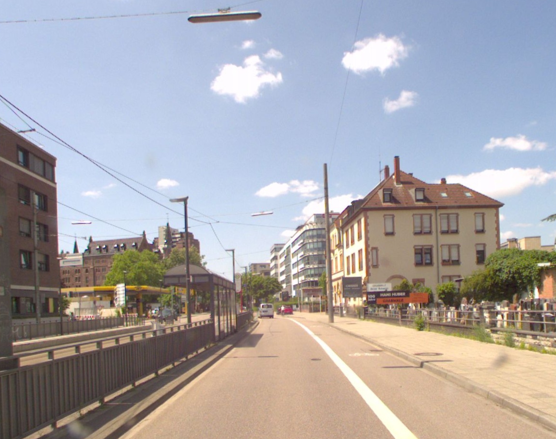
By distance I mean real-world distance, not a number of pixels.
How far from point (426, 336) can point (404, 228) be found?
33809 mm

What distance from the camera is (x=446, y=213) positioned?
5062 centimetres

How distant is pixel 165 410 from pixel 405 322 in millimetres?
19595

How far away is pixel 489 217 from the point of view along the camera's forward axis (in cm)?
5067

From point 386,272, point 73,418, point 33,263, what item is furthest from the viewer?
point 386,272

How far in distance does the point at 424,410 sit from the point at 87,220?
3616cm

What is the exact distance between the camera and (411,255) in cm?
4953

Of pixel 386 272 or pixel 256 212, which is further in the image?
pixel 386 272

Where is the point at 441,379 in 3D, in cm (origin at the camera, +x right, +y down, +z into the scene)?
(323, 308, 866)

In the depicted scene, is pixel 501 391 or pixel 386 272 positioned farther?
pixel 386 272

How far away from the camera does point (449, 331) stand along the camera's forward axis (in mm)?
17691

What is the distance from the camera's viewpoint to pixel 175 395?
7.58m

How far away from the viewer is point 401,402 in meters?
6.64

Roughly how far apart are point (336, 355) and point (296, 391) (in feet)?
18.9

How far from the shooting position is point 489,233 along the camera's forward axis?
50275mm

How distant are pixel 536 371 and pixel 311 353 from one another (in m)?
6.75

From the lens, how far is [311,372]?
9.95m

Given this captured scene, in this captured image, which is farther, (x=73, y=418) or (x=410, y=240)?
(x=410, y=240)

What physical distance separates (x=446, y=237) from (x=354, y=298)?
41.9 feet

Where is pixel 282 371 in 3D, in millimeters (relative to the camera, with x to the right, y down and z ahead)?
(102, 3393, 10167)

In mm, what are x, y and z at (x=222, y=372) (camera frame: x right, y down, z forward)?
(-1252, 3426, 10231)

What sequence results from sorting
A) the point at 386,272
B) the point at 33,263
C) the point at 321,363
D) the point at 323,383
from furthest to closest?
the point at 386,272 → the point at 33,263 → the point at 321,363 → the point at 323,383

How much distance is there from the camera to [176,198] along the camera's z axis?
1415 cm
